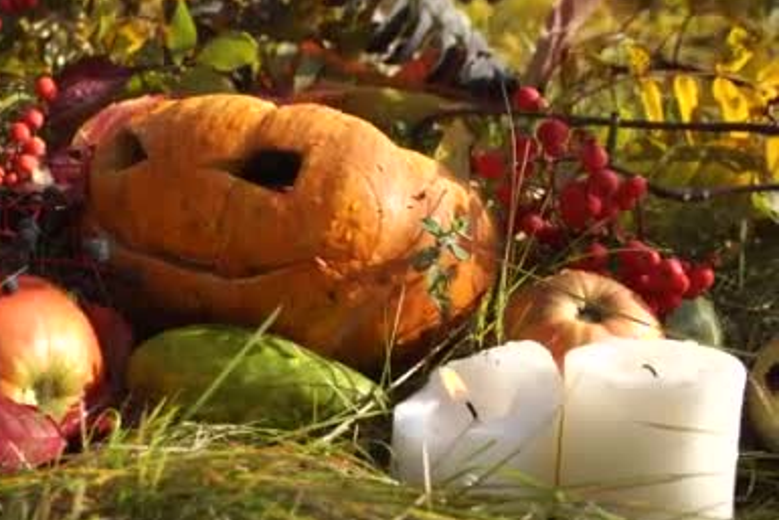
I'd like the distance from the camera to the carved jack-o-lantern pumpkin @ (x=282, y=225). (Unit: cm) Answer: 99.4 cm
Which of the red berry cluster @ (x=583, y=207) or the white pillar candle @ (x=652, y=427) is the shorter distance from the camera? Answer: the white pillar candle
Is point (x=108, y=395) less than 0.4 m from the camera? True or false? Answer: false
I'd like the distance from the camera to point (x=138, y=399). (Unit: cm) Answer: 99.0 cm
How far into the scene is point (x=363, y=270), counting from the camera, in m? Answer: 0.999 m
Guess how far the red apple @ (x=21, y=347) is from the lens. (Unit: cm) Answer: 95.7 cm
